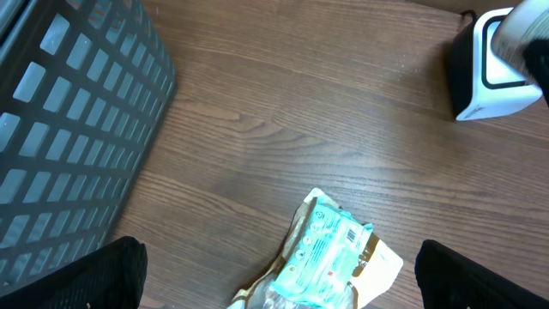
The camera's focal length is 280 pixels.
Is the grey slatted basket at (88, 71) located at the right of the gripper, in this picture? Answer in JSON. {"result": false}
How much do I need to move up or down, in my own frame, to center the gripper on the snack bag at (334, 269) (millimeters)? Answer in JSON. Use signs: + is up. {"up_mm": -196}
How far back from the lens is the grey slatted basket at (88, 71) (millimeters)? Answer in JSON. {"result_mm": 226}
what's the side-to-side gap from the fingers to the snack bag at (334, 269)
Report lengths in millimeters. Answer in JSON. Positive means right. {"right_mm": 71}
Moving forward 79 mm along where it's aimed, does the hand stay short of the snack bag at (334, 269)? Answer in JSON. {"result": true}
